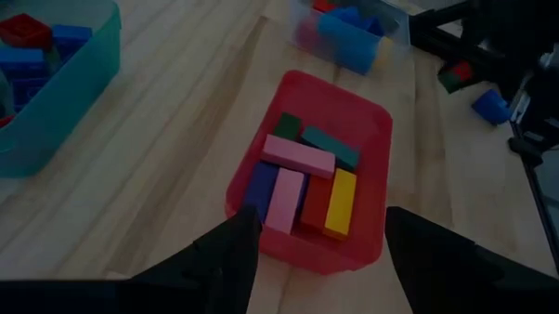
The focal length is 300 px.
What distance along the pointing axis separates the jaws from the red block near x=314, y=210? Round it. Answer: The forward offset of the red block near x=314, y=210 from the gripper's fingertips along the tool axis is 17cm.
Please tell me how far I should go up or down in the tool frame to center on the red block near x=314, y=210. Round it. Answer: The gripper's vertical error to the red block near x=314, y=210, expressed in its own frame, is 8cm down.
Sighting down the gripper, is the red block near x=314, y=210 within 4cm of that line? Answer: no
